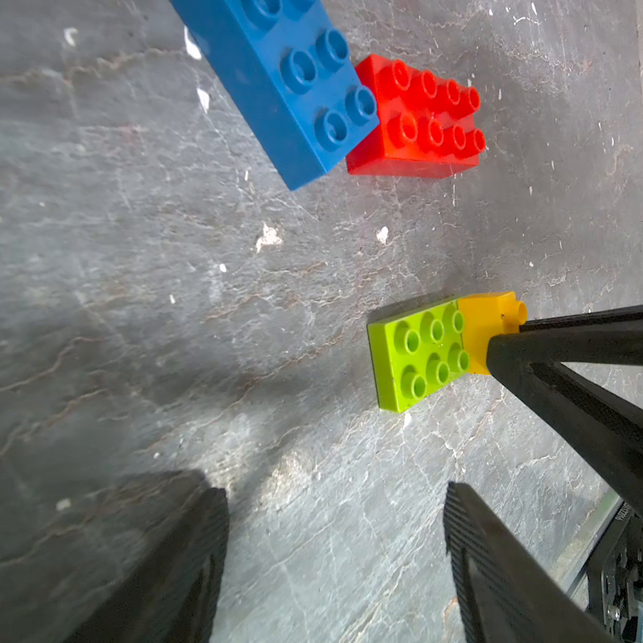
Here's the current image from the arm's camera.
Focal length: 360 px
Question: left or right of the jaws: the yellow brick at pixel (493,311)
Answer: right

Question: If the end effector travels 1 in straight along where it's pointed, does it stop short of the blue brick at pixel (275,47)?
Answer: yes

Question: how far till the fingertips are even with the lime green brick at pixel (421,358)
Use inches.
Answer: 2 in

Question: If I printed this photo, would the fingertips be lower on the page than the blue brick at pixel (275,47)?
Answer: yes

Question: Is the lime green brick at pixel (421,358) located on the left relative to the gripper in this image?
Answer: no

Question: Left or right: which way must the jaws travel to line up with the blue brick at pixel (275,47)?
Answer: left

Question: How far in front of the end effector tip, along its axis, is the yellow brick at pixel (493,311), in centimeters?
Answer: 6 cm

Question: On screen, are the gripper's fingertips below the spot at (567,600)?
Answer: no

